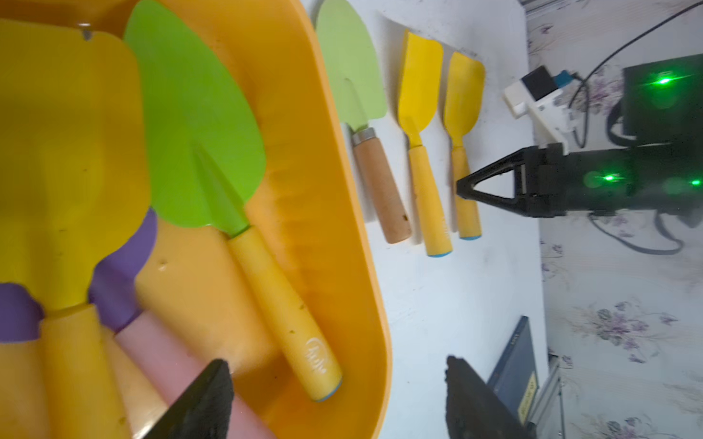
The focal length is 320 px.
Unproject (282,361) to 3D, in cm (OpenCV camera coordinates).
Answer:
(-4.5, 8.5, 21.6)

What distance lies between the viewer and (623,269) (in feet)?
2.192

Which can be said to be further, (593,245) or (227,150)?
(593,245)

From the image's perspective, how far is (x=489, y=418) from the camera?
7.4cm

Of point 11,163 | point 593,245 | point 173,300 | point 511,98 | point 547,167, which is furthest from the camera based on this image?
point 593,245

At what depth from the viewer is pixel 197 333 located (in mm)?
176

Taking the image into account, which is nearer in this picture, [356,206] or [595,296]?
[356,206]

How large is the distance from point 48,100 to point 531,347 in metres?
0.678

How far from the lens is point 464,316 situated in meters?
0.416

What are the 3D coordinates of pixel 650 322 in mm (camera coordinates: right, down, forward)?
(582, 185, 656)

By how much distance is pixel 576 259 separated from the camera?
28.19 inches

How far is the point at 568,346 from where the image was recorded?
75.1 cm

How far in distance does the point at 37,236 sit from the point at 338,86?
7.73 inches

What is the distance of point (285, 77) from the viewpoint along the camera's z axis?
0.167m

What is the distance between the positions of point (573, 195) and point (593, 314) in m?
0.546

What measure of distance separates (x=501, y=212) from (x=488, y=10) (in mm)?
303

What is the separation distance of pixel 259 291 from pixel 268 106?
0.329 ft

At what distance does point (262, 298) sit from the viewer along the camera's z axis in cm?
18.7

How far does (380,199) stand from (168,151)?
0.508ft

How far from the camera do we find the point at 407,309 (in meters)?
0.325

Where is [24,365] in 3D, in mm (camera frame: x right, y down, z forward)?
(-127, 52, 126)

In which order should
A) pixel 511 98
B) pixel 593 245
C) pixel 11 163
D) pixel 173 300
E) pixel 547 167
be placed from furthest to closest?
pixel 593 245
pixel 511 98
pixel 547 167
pixel 173 300
pixel 11 163

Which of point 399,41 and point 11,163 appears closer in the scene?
point 11,163
